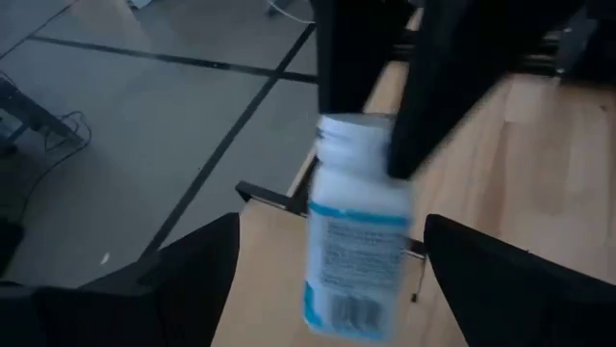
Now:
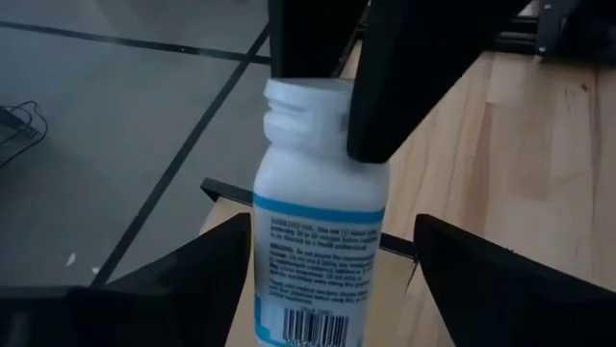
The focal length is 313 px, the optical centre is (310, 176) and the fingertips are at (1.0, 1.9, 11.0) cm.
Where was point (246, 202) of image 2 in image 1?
[277, 204]
